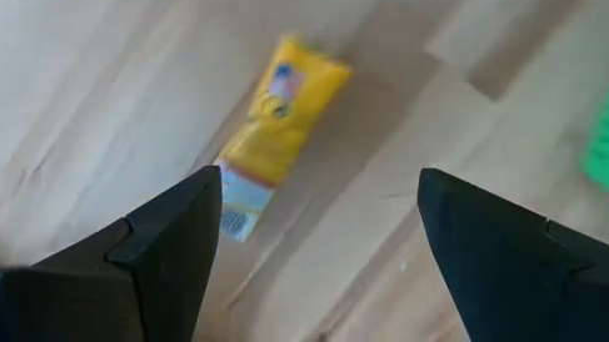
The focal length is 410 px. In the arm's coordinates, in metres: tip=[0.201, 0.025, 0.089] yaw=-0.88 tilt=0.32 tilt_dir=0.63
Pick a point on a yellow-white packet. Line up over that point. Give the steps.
Yellow-white packet: pixel (278, 130)
Where the gripper would land: (299, 155)
Error right in the picture: about -0.011 m
Error up in the picture: about 0.013 m
Picture right, in the arm's axes = (cos(yaw), sin(yaw)) = (cos(-0.88), sin(-0.88)) = (0.637, -0.771)
Picture up, in the arm's axes = (-sin(yaw), cos(yaw)) = (0.771, 0.637)
Move = error right * picture right + error up * picture up = -0.011 * (0.637, -0.771) + 0.013 * (0.771, 0.637) = (0.003, 0.017) m
Goal = tip + move = (0.201, 0.025) + (0.003, 0.017) = (0.204, 0.042) m
Distance to move = sqrt(0.003^2 + 0.017^2) = 0.017 m
Already lined up (within 0.02 m)? 0.017 < 0.02, so yes
